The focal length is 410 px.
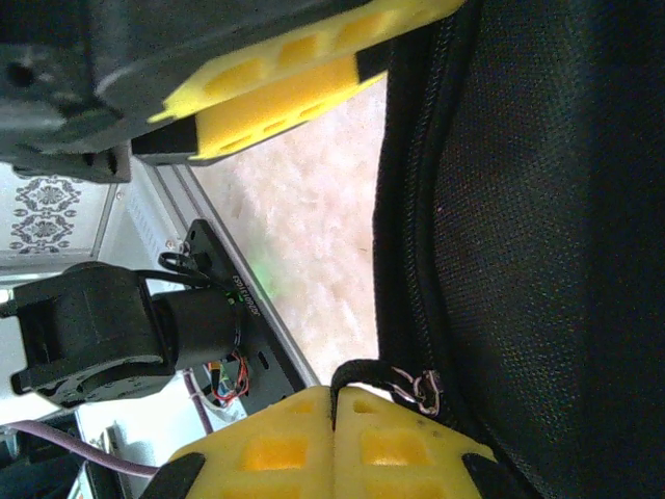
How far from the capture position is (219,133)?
0.297 ft

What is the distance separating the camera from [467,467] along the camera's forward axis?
0.06m

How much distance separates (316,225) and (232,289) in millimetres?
105

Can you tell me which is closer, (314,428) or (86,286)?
(314,428)

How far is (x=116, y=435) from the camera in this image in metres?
0.59

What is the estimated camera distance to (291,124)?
108 millimetres

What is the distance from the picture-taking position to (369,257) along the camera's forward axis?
0.832 feet

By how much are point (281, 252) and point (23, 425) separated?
191 mm

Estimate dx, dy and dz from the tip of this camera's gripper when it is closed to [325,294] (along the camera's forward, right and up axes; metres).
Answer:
(0.188, -0.005, 0.007)

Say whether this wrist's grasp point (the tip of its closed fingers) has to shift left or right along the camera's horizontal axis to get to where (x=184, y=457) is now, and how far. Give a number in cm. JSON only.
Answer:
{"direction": "left", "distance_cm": 2.3}

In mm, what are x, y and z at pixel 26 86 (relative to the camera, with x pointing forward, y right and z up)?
(48, -36, 20)

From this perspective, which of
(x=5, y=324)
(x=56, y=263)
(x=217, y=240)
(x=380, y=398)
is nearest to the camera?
(x=380, y=398)

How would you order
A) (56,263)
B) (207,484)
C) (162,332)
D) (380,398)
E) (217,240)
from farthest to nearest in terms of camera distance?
(56,263) → (217,240) → (162,332) → (380,398) → (207,484)

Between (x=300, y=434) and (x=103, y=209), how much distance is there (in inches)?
23.81

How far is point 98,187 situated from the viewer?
0.55 meters

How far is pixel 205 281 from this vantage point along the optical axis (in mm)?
347

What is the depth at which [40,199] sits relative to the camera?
20.28 inches

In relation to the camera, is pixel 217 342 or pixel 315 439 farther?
pixel 217 342

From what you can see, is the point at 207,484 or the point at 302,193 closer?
the point at 207,484

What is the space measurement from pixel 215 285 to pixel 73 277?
0.11 m

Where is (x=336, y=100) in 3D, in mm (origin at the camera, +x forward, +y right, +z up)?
(105, 1, 40)

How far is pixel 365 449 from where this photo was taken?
0.216ft

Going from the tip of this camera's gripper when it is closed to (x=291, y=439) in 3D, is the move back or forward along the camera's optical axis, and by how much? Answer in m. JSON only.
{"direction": "back", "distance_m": 0.024}

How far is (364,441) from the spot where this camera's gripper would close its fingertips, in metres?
0.03

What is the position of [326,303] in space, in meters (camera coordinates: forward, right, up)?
(0.281, -0.004, -0.034)

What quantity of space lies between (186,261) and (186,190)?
7.4 centimetres

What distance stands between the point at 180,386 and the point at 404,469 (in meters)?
0.44
